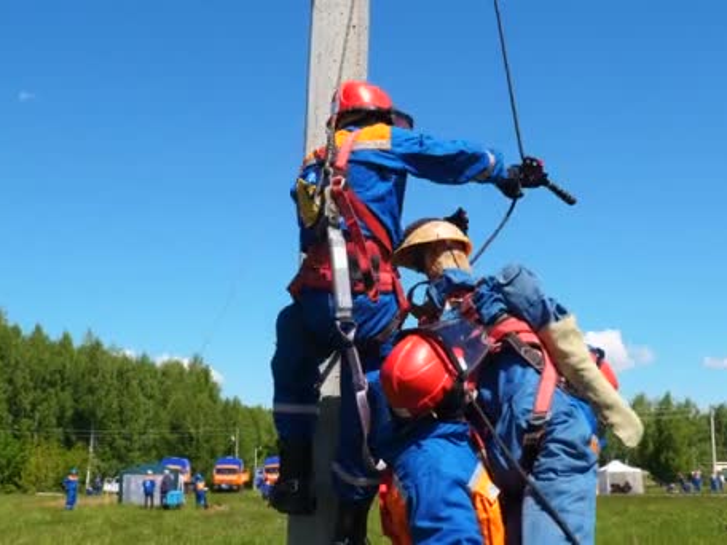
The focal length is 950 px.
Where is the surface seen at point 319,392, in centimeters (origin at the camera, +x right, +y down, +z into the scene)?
(-19, 51, 407)

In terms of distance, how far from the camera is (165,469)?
39578 millimetres

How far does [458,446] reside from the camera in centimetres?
340

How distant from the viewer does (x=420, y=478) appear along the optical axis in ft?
10.7

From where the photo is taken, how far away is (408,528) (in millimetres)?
3286

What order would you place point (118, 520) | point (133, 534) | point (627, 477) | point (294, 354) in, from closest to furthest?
1. point (294, 354)
2. point (133, 534)
3. point (118, 520)
4. point (627, 477)

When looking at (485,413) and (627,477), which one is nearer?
(485,413)

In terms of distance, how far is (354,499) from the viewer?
12.8ft

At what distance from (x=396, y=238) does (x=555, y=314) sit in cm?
81

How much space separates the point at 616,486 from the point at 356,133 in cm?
6719

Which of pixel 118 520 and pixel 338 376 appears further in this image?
pixel 118 520

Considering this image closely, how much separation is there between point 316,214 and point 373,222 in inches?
10.6

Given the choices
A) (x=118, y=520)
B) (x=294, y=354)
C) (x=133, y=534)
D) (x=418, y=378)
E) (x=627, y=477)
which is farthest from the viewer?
(x=627, y=477)

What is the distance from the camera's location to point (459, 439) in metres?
3.44

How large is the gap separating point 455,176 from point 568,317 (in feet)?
2.66

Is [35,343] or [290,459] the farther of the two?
[35,343]

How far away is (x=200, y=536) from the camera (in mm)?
17300

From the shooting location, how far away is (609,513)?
26444 mm

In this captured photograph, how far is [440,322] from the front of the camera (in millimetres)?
3538

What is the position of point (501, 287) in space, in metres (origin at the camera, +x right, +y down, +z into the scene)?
(0.52, 0.06, 3.60)

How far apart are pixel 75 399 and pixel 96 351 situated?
4089 mm

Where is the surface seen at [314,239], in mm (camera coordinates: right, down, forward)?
(-194, -131, 3826)

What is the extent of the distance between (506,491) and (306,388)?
1.01m
